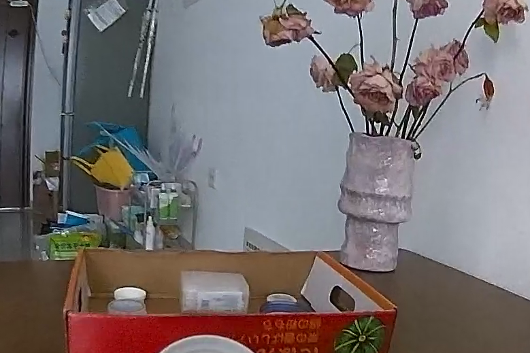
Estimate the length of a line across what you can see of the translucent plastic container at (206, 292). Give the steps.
Physical size ≈ 8.3 cm
Opposite edges: (181, 291), (249, 292)
Size in the image = √((249 - 181)² + (292 - 291)²) = 68 px
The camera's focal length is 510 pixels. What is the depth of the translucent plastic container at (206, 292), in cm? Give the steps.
Depth = focal length · physical size / size in the image = 510 · 8.3 / 68 = 62.2 cm
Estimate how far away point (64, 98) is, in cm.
310.6
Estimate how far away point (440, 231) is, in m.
0.979
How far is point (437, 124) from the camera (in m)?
0.965
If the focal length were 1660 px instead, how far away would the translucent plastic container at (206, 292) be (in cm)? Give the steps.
Depth = focal length · physical size / size in the image = 1660 · 8.3 / 68 = 202.6 cm
